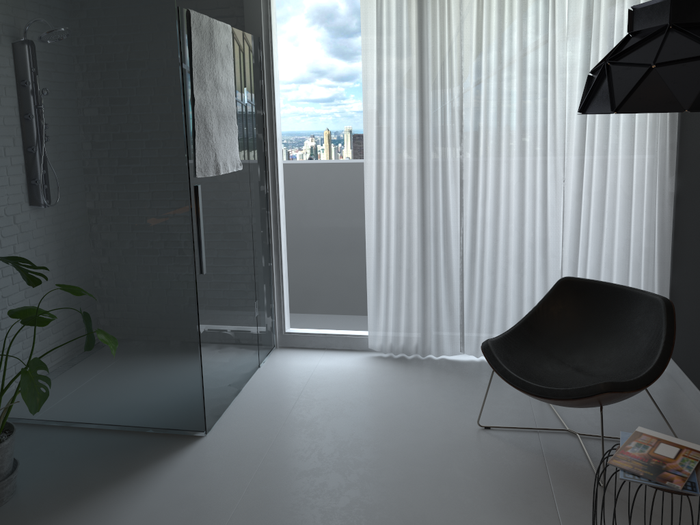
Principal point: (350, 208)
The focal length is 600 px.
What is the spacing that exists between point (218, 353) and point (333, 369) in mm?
893

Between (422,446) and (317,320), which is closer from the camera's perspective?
(422,446)

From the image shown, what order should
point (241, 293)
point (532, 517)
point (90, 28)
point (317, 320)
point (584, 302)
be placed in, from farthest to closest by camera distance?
point (317, 320) → point (241, 293) → point (584, 302) → point (90, 28) → point (532, 517)

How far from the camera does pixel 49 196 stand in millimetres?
3014

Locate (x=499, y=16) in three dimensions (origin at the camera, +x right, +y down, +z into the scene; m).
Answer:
(0.88, -1.13, 3.54)

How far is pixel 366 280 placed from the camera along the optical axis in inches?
161

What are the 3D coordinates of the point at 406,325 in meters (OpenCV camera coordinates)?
(0.37, 0.77, 3.97)

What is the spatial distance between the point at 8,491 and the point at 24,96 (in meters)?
1.80

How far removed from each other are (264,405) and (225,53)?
1957 mm

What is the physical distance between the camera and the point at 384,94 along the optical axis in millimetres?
3798

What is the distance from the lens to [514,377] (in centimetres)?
277

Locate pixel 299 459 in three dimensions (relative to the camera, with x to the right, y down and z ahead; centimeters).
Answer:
(-24, 117, 283)

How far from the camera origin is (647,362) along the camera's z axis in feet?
9.00

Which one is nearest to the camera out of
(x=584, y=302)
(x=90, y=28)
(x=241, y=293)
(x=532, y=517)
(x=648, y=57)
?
(x=648, y=57)

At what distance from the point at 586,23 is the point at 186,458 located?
315 cm

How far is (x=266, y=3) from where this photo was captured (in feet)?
12.7

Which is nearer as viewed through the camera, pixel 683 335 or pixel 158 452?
pixel 158 452

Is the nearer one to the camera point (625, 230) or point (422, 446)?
point (422, 446)

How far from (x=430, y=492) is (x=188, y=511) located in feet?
3.30

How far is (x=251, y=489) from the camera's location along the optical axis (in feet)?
8.57

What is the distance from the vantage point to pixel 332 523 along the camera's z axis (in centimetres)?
238

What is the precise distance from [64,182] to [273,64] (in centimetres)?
155

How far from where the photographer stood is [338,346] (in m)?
4.15
